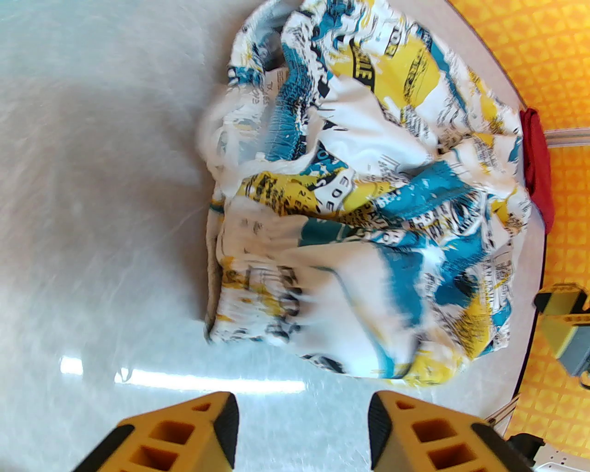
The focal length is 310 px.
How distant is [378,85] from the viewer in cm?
22.9

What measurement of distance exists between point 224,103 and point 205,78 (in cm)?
2.6

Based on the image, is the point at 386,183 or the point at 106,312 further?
the point at 386,183

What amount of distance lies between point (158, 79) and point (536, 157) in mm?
666

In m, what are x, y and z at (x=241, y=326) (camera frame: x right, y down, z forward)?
(-0.028, 0.042, 0.157)

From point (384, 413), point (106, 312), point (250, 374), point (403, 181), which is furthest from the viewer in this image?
point (403, 181)

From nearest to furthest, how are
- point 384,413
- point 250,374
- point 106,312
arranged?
1. point 384,413
2. point 106,312
3. point 250,374

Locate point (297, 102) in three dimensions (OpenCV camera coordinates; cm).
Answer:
(0.2, -8.6, 17.0)

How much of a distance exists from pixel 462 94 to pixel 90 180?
0.413 meters

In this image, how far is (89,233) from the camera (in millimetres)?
136

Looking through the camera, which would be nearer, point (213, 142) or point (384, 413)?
point (384, 413)

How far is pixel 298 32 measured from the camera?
0.171m

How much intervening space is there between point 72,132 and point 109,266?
0.079 m

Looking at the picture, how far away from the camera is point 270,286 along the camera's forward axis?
6.15 inches

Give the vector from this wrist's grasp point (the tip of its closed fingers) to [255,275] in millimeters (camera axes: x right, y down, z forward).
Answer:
(-15, -30, 67)

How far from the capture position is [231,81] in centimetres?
16.6

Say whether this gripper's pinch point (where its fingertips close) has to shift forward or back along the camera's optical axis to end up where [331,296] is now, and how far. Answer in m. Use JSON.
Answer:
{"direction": "forward", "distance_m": 0.059}

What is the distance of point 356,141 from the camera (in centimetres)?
19.4

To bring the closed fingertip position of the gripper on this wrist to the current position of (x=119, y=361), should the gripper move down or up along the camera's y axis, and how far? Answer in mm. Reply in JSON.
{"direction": "down", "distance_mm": 20}

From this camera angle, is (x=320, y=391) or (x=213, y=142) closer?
(x=213, y=142)

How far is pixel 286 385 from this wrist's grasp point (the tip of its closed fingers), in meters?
0.126

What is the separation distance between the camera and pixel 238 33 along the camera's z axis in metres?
0.165

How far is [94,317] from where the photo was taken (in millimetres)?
138

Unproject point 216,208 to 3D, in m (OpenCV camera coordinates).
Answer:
(-0.044, -0.021, 0.172)

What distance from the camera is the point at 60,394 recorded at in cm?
12.2

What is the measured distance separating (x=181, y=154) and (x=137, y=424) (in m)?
0.142

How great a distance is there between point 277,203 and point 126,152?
0.303 feet
